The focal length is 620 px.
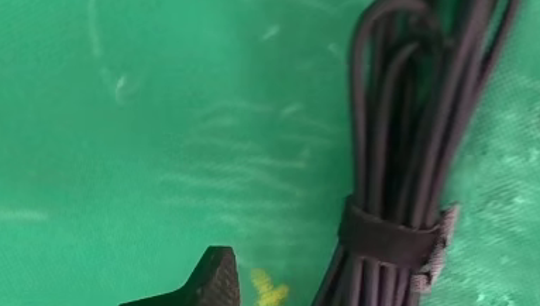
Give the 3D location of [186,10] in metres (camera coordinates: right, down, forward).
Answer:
(-0.023, -0.041, 0.193)

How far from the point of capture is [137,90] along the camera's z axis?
0.658 feet

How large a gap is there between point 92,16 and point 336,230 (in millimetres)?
95

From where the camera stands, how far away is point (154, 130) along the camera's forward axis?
20.1cm

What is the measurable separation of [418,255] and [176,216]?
0.081 m

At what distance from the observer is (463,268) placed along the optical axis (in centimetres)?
18.2

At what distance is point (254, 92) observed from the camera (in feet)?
0.628

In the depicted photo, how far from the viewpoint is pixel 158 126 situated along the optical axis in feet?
0.658

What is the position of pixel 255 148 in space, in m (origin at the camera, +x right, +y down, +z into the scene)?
(-0.003, -0.001, 0.194)

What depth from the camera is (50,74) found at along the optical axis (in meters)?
0.206

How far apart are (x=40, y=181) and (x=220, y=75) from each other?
0.068 m

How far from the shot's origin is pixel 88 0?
0.200 metres

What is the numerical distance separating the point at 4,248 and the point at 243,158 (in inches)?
3.38

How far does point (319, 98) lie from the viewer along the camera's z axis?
18.6 centimetres

